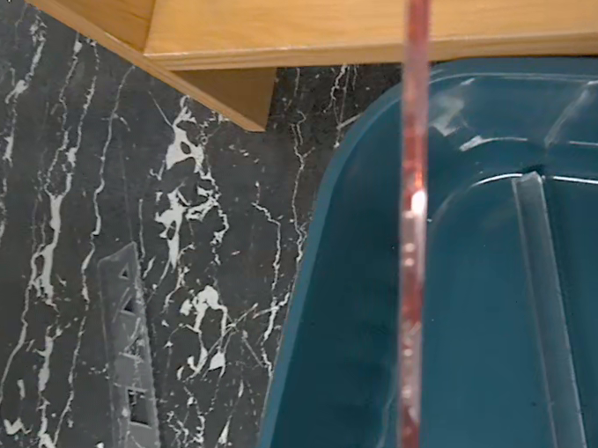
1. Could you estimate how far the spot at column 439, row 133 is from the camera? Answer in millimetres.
approx. 208 millimetres
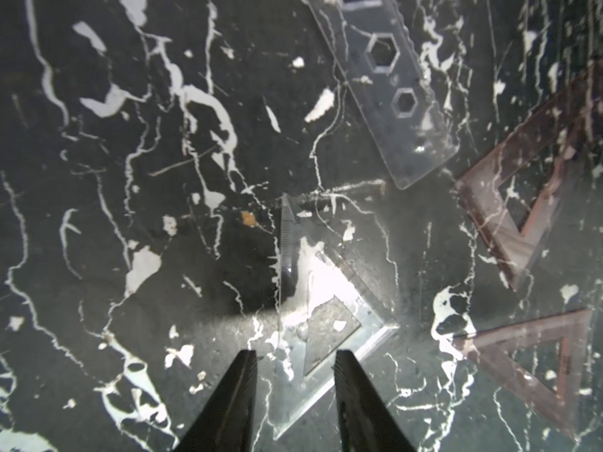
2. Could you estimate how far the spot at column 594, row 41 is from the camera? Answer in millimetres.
approx. 114 millimetres
